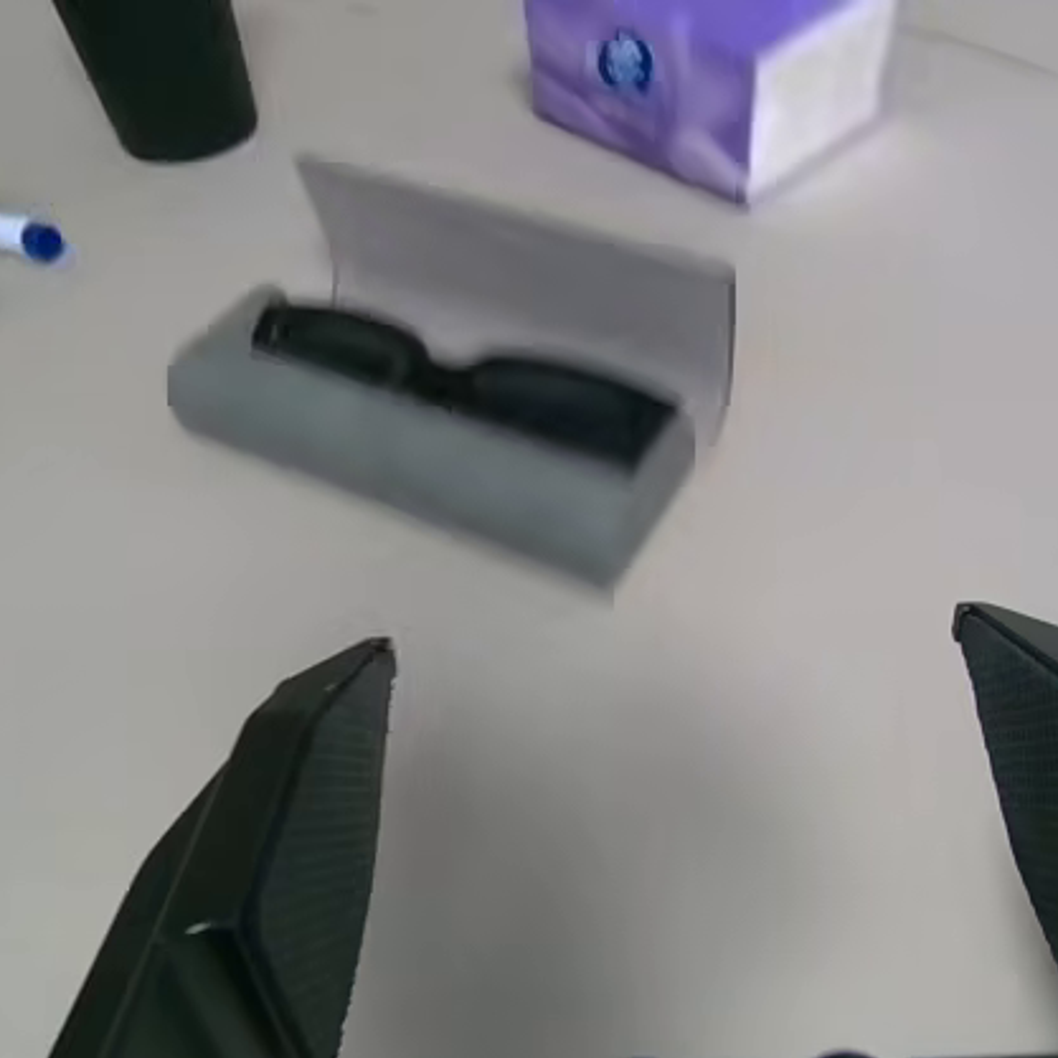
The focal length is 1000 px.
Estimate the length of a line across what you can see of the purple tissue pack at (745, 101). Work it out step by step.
Actual size ≈ 14.5 cm
Edge pixels: (534, 101), (881, 101)
Apparent size = 881 − 534 = 347 px
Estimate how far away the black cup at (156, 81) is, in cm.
39.5
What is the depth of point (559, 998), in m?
0.209
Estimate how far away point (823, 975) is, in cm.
21.0
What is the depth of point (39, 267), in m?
0.383
